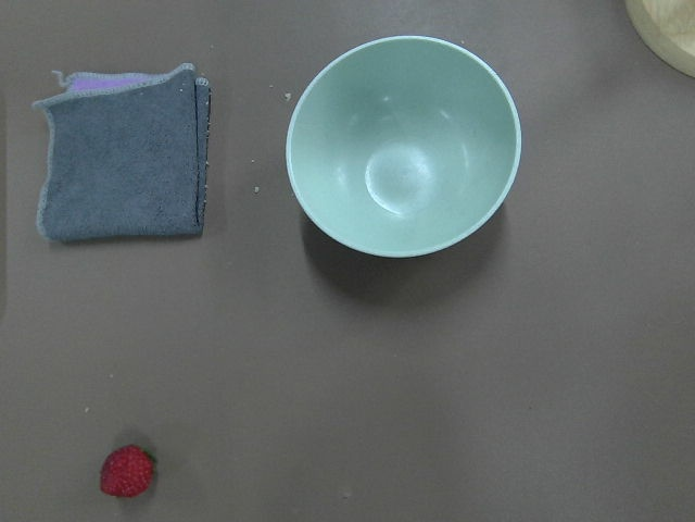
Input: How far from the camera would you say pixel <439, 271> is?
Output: Its depth is about 33.0 centimeters.
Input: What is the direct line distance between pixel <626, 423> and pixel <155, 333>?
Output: Looks like 30.9 centimeters.
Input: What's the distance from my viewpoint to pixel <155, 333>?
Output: It's about 35.3 centimeters away.
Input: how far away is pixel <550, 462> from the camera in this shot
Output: About 30.0 centimeters from the camera.
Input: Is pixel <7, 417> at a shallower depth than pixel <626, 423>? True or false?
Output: false
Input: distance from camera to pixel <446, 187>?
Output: About 32.8 centimeters.
